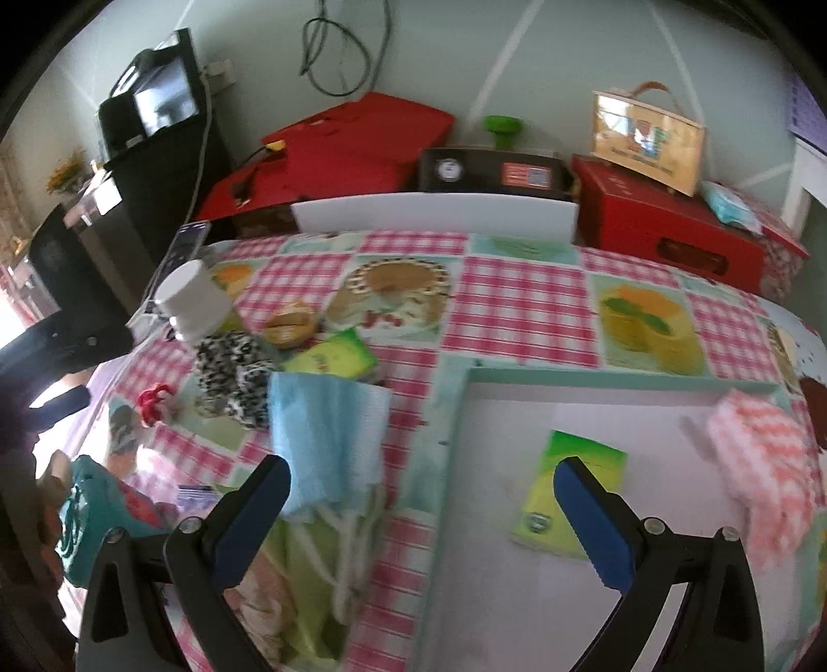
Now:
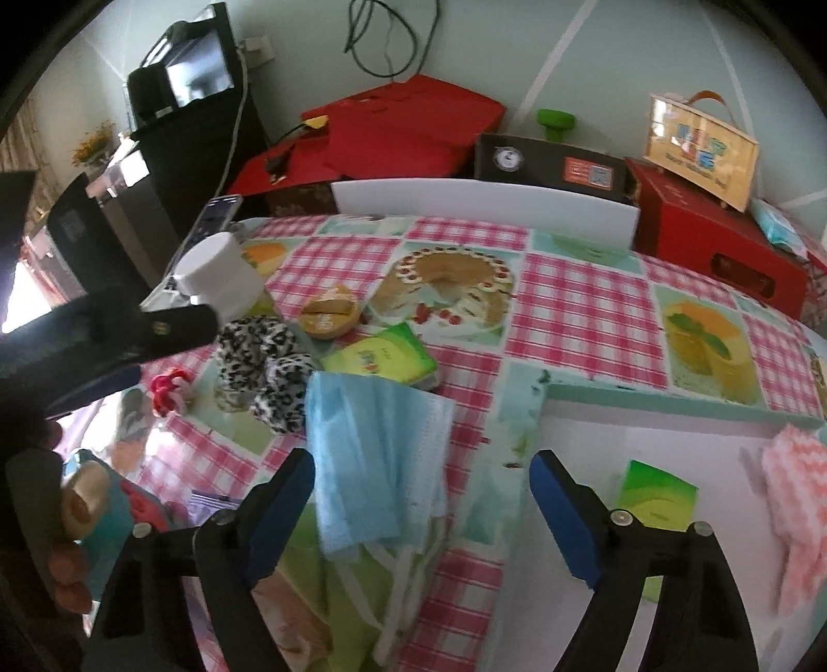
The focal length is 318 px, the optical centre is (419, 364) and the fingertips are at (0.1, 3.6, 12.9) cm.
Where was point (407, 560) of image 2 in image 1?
[352, 521]
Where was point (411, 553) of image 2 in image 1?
[356, 516]
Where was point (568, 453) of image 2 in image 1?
[495, 429]
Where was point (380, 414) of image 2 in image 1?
[327, 404]
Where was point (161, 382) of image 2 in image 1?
[147, 396]
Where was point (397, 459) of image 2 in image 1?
[341, 439]
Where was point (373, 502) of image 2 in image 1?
[322, 475]
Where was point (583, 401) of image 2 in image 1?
[508, 383]
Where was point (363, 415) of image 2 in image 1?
[312, 406]
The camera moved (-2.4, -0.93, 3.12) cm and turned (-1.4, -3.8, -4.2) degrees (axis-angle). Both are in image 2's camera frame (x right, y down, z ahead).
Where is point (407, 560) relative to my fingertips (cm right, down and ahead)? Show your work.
In image 1: (352, 521)
Lens distortion: too large to triangulate
Estimated depth: about 11.5 cm
Right of the camera: about -0.5 cm
Down from the camera: about 8.2 cm
Offset = (right, down, depth) - fingertips = (-0.5, 8.2, 11.5) - (0.1, 3.6, 12.9) = (-0.6, 4.6, -1.4) cm
If I closed now, would that point be between the fingertips? no
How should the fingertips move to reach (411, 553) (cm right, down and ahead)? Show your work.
In image 1: (356, 516)
Lens distortion: too large to triangulate
Estimated depth: about 11.7 cm
Right of the camera: about -0.3 cm
Down from the camera: about 7.9 cm
Offset = (right, down, depth) - fingertips = (-0.3, 7.9, 11.7) - (0.1, 3.6, 12.9) = (-0.4, 4.3, -1.2) cm
If I closed now, would that point be between the fingertips? no
